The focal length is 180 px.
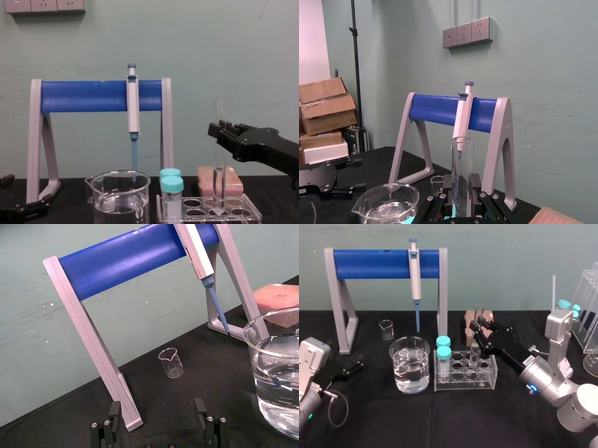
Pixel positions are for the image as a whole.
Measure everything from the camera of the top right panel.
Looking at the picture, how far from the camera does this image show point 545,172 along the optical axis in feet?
2.281

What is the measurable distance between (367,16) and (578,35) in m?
1.518

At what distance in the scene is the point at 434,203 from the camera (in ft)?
0.467

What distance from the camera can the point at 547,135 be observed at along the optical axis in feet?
2.217

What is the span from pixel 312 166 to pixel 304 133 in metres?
1.530

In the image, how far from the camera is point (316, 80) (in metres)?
2.302

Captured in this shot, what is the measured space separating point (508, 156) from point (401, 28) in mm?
1125

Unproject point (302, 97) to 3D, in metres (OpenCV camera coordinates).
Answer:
(-1.228, -0.148, 1.518)

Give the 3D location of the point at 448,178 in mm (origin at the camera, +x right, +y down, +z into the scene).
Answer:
(-2, 56, 160)

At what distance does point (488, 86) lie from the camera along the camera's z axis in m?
0.819

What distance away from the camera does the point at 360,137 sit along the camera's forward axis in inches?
45.87

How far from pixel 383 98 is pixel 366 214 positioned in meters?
1.289

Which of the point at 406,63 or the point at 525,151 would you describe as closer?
the point at 525,151

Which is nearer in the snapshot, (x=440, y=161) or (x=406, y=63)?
(x=440, y=161)

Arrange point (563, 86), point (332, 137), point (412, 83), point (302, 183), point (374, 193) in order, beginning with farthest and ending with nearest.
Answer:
point (332, 137)
point (412, 83)
point (563, 86)
point (302, 183)
point (374, 193)

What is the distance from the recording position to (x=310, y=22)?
2.201 metres

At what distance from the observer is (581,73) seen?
585 millimetres

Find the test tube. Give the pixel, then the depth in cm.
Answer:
[461, 177], 15.2 cm
